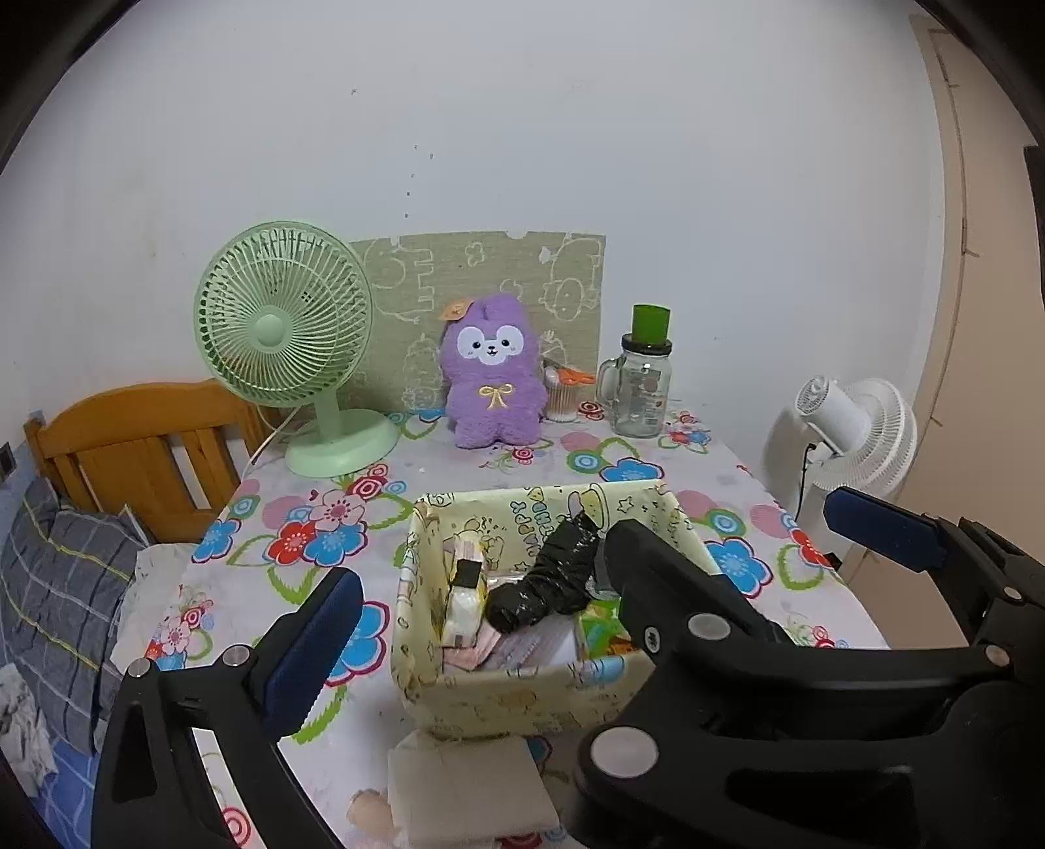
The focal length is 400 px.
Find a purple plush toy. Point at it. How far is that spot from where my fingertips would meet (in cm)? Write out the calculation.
Where the fingertips would meet: pixel (525, 561), depth: about 13.1 cm
Purple plush toy: pixel (488, 358), depth: about 52.2 cm
Ahead = object depth - fingertip depth = 52.2 - 13.1 = 39.1 cm
Right of the fingertips: about -5.0 cm
Down from the fingertips: about -16.5 cm
Total distance = sqrt(ahead^2 + right^2 + down^2) = sqrt(39.1^2 + (-5.0)^2 + (-16.5)^2) = 42.7 cm
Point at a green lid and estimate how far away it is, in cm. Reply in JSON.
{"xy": [647, 319], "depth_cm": 49.6}
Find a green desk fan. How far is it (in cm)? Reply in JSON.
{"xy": [285, 307], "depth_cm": 32.9}
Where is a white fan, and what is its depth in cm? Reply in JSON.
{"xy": [865, 422], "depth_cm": 57.3}
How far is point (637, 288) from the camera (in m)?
0.599
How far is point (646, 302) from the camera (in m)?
0.613
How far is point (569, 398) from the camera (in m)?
0.597
